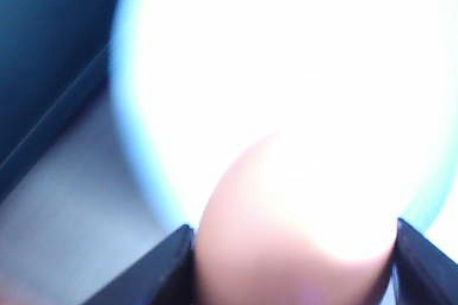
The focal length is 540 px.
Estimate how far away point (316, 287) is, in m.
0.10
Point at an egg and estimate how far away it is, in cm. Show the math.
Position in the image: (294, 243)
Opposite edges: (196, 250), (388, 278)
Size in pixels = sqrt((388 - 196)^2 + (278 - 250)^2) = 194 px
True size ≈ 4.0 cm
Depth = focal length * true size / size in pixels = 540 * 4.0 / 194 = 11.1 cm
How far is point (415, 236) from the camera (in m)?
0.12
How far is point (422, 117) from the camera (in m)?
0.35
